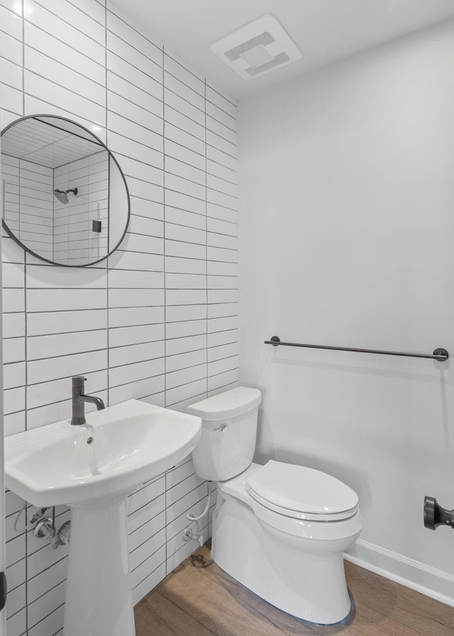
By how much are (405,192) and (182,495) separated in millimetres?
1780

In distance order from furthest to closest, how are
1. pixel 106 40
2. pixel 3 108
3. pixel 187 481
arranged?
pixel 187 481, pixel 106 40, pixel 3 108

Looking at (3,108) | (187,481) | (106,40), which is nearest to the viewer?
(3,108)

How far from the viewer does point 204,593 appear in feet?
5.18

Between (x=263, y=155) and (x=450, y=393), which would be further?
(x=263, y=155)

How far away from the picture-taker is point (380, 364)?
5.52 feet

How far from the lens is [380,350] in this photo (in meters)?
1.69

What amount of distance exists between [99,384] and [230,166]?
1.44m

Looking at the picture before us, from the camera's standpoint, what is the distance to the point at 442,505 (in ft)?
5.06

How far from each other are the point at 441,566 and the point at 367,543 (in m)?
0.31

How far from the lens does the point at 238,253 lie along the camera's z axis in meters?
2.16

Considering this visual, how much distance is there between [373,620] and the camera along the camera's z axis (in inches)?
56.9

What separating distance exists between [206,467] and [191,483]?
8.6 inches

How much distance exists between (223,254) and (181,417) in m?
1.04

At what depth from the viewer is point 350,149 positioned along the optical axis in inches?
68.6

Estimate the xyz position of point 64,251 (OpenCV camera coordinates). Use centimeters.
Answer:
(-58, -24, 127)

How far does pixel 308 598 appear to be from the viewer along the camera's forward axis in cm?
144

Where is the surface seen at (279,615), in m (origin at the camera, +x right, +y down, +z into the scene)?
(0.22, 1.23, 1.48)

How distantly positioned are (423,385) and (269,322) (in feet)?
2.70

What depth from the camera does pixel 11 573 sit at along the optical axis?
1122mm

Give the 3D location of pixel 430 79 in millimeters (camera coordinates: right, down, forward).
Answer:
(871, -1017, 1533)

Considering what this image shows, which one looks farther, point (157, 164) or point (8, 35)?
point (157, 164)

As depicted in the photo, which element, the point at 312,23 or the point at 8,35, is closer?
the point at 8,35
